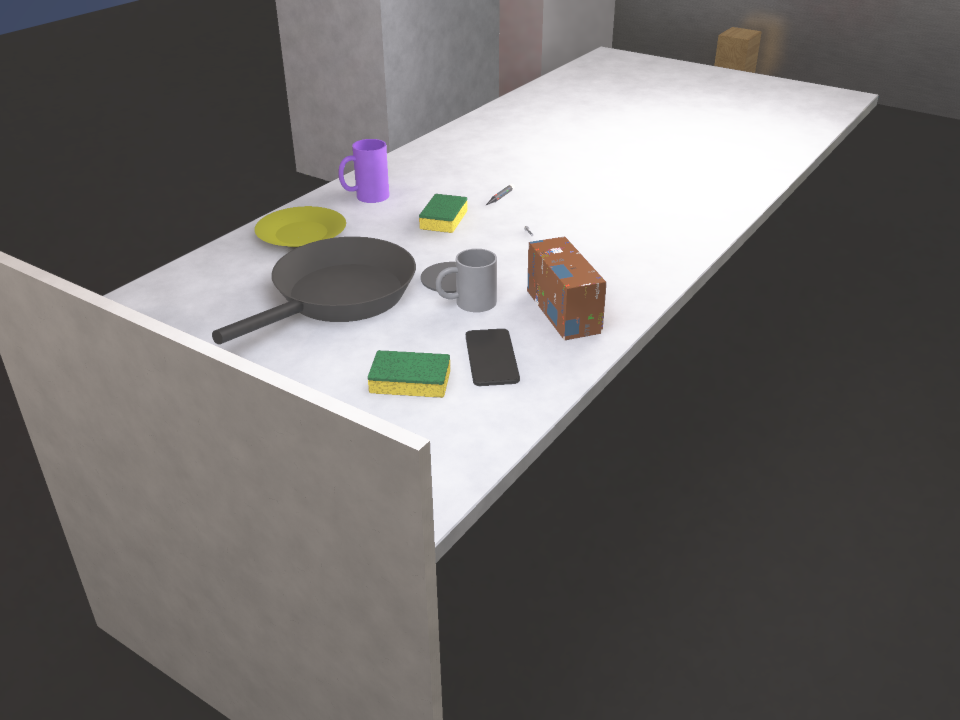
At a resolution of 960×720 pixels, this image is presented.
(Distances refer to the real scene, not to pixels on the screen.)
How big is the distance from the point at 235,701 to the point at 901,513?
1.459m

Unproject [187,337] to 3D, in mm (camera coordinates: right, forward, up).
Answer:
(-359, 1139, 28)

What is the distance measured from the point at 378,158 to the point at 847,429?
1345 mm

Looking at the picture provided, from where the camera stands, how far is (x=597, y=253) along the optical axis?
168.4 centimetres

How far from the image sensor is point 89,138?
3.992 meters

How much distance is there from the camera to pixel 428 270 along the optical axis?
162.6 cm

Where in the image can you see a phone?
(492, 357)

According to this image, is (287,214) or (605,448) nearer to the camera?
(287,214)

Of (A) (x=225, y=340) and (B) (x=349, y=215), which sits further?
(B) (x=349, y=215)

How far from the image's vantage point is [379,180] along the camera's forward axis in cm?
184.8

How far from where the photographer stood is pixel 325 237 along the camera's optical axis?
1724 mm

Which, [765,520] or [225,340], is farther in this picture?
[765,520]

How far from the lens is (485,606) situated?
1.850 meters

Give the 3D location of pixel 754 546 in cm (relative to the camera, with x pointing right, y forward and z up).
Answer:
(58.7, 198.2, -39.9)

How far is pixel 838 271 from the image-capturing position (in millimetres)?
2983

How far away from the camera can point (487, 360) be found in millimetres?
1386

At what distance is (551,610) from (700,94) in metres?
1.389

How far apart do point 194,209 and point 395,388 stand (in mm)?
2347

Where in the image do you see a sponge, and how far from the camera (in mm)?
(443, 213), 1756 mm
